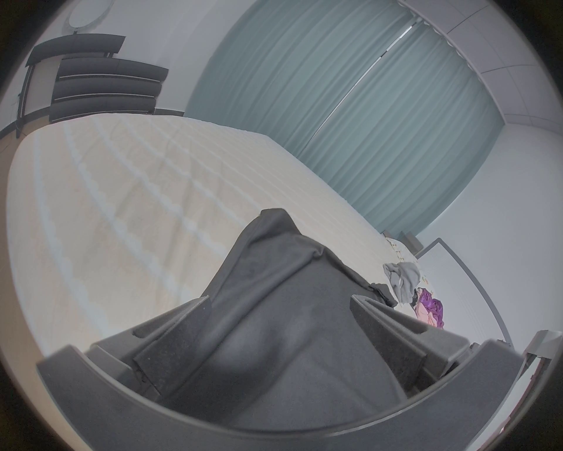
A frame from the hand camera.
Q: Which of the surface at <317, 334> and the surface at <241, 103> is the camera farther from?
A: I think the surface at <241, 103>.
Q: How far from the camera would you say the surface at <400, 213> is in m?
A: I'd estimate 1.44 m.
Q: What is the depth value of the surface at <223, 95> in m?
A: Its depth is about 1.35 m.
Q: From the camera, how far is the surface at <151, 300> in m?
A: It's roughly 0.10 m from the lens.
Q: The surface at <305, 150> or the surface at <260, 231>: which one is farther away from the camera?
A: Looks like the surface at <305, 150>.
